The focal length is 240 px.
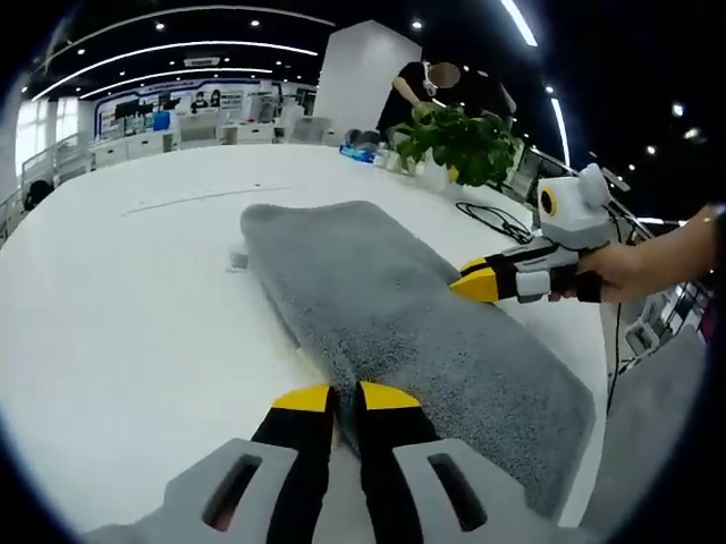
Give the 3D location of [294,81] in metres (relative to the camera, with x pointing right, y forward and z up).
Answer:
(-1.592, 4.591, 5.079)

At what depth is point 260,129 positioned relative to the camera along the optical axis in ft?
6.751

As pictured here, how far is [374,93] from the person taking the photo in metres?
2.388

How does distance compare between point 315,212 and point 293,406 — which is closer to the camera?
point 293,406

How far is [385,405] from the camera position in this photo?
3.39 inches

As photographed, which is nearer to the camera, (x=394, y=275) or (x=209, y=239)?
(x=394, y=275)

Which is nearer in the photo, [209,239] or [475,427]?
[475,427]

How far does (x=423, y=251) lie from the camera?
23.3 cm

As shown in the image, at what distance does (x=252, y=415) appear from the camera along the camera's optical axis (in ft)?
0.328

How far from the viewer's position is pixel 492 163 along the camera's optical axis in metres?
0.507

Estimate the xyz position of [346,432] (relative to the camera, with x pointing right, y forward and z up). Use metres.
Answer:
(-0.004, 0.097, -0.074)

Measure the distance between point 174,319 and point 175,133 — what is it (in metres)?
2.675

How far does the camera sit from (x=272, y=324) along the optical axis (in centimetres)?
15.2

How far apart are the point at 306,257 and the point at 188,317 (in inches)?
3.92

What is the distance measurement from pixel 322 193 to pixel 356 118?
9.591 feet

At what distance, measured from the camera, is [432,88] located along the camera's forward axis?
48.26 inches

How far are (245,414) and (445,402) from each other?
106 mm
